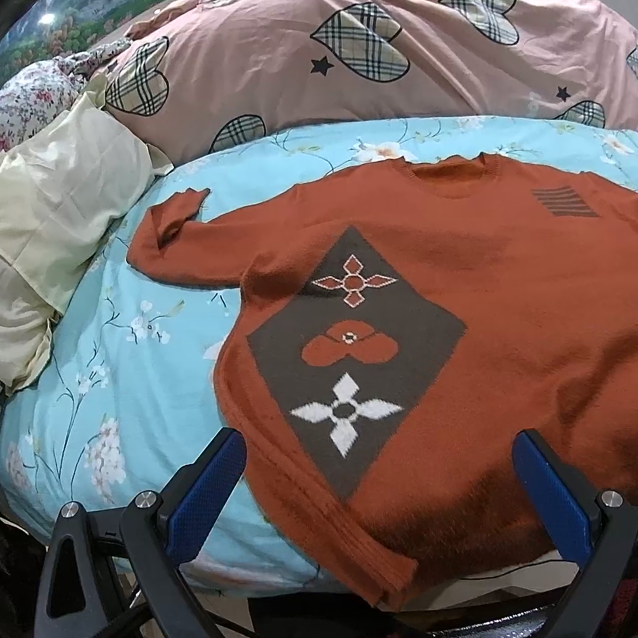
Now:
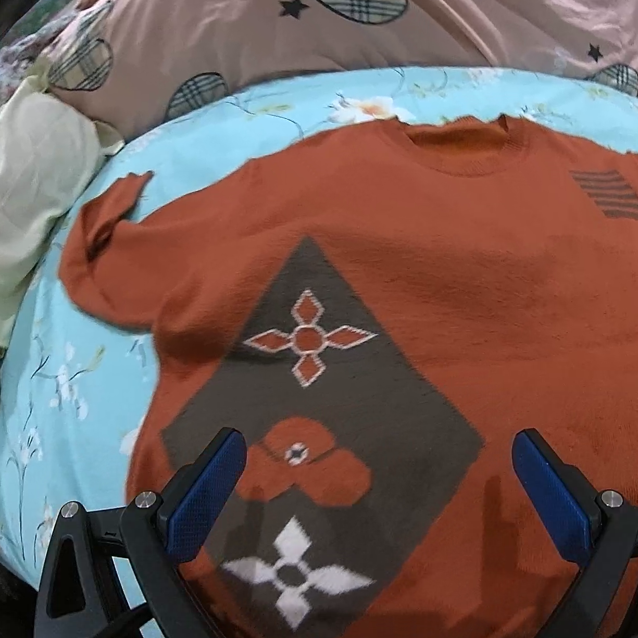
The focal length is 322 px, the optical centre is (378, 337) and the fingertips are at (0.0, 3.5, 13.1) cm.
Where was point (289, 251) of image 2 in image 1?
[340, 233]
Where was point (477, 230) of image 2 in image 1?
[458, 222]
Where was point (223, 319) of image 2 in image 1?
[299, 267]
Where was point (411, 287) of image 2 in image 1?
[418, 254]
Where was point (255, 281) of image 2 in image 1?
[318, 248]
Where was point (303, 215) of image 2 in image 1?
[343, 216]
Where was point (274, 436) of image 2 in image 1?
[333, 330]
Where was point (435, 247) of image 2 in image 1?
[431, 231]
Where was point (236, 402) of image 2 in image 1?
[305, 317]
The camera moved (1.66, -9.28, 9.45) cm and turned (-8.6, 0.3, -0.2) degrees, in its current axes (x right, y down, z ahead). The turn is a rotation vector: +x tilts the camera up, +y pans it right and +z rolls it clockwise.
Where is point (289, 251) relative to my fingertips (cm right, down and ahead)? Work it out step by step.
In image 1: (340, 233)
Lens distortion: small
Without the rotation = (340, 233) rotated by (8.6, -0.3, 0.2) degrees = (336, 176)
Parallax in y = 176 − 251 = -75 px
Pixels from centre = 176 − 337 = -161 px
Depth = (focal length × move down − pixels from centre × move ahead) ÷ parallax = (322 × (-9.28) − (-161) × 9.45) ÷ (-75) = (-2988.16 − (-1521.45)) ÷ (-75) = -1466.71 ÷ (-75) = 19.6 cm
Right of the camera ≈ -5.7 cm
Down from the camera ≈ -5.5 cm
Offset = (right, down, depth) − fingertips = (-5.7, -5.5, 19.6) − (0.0, 3.5, 13.1) = (-5.7, -9.0, 6.5) cm
If I closed now, would that point be between the fingertips? no
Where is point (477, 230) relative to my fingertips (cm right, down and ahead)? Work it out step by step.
In image 1: (458, 222)
Lens distortion: too large to triangulate
Depth ≈ 18.4 cm
Right of the camera ≈ 6.1 cm
Down from the camera ≈ -6.6 cm
Offset = (right, down, depth) − fingertips = (6.1, -6.6, 18.4) − (0.0, 3.5, 13.1) = (6.1, -10.1, 5.3) cm
If I closed now, would that point be between the fingertips? no
